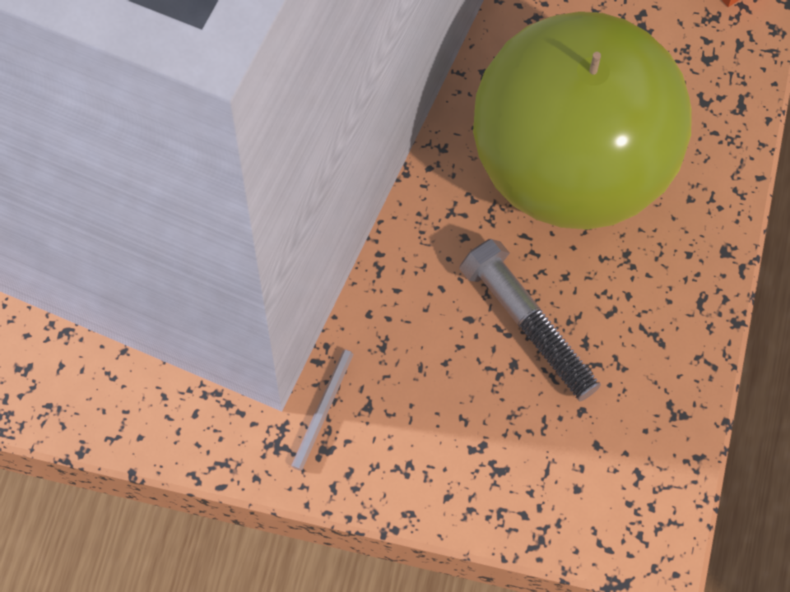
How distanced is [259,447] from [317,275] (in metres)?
0.068

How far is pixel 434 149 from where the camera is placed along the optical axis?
625mm

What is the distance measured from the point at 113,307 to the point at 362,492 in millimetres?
103

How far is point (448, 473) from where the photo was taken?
0.579 meters

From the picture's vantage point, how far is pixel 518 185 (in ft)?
1.883

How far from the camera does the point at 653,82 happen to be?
1.849 feet

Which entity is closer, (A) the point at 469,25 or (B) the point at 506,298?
(B) the point at 506,298

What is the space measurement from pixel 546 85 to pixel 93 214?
15.9cm

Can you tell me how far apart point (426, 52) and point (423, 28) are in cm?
2.2

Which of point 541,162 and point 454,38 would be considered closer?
point 541,162

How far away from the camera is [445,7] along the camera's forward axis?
58.2 cm

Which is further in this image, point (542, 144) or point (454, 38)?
point (454, 38)

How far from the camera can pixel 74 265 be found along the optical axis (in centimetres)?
53.9

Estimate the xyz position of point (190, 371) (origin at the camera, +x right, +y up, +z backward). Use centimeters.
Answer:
(-7.0, -2.6, -59.0)

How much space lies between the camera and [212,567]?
1.210 metres

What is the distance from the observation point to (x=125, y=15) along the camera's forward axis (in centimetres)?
39.1

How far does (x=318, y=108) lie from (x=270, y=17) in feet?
0.246

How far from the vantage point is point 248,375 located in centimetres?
56.6

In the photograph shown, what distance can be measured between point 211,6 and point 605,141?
0.565 feet

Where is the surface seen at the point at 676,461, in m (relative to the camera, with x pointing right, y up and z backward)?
(0.095, -0.056, -0.581)

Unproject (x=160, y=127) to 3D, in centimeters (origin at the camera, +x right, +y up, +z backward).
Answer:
(-5.6, 4.1, -41.3)
